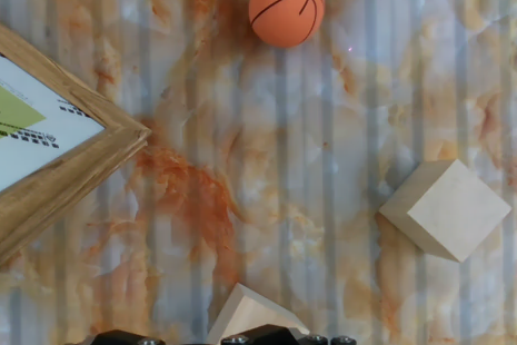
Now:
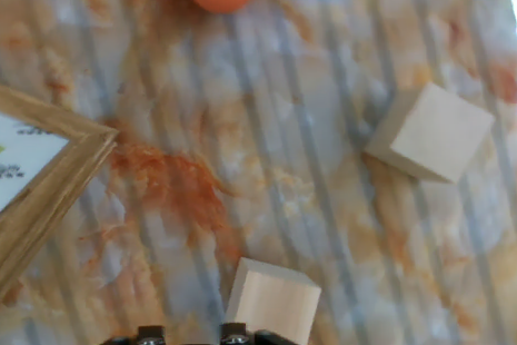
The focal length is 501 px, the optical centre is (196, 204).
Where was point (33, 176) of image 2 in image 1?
[68, 150]
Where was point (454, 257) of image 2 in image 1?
[440, 336]
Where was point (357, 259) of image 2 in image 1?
[348, 313]
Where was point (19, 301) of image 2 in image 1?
[13, 269]
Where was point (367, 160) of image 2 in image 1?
[379, 221]
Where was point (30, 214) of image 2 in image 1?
[59, 182]
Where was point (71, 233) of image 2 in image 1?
[81, 217]
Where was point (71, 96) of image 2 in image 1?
[116, 88]
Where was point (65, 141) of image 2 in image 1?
[101, 128]
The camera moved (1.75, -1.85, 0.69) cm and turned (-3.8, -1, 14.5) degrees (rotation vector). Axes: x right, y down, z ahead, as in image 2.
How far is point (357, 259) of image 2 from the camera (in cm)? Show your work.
In image 1: (348, 313)
Lens distortion: small
Corrected for the turn = (348, 313) rotated by (3.8, 1, -14.5) degrees = (374, 237)
Parallax in y = 237 - 259 = -22 px
Pixels from centre = 237 - 204 = 33 px
Depth = (focal length * move down - pixels from centre * move ahead) / parallax = (501 * (-1.85) - 33 * 0.69) / (-22) = (-926.85 - 22.77) / (-22) = -949.62 / (-22) = 43.2 cm
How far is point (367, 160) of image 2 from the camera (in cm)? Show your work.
In image 1: (379, 221)
Lens distortion: small
Corrected for the turn = (379, 221) rotated by (3.8, 1, -14.5) degrees = (384, 140)
Parallax in y = 140 - 160 = -20 px
Pixels from centre = 140 - 204 = -64 px
Depth = (focal length * move down - pixels from centre * move ahead) / parallax = (501 * (-1.85) - (-64) * 0.69) / (-20) = (-926.85 - (-44.16)) / (-20) = -882.69 / (-20) = 44.1 cm
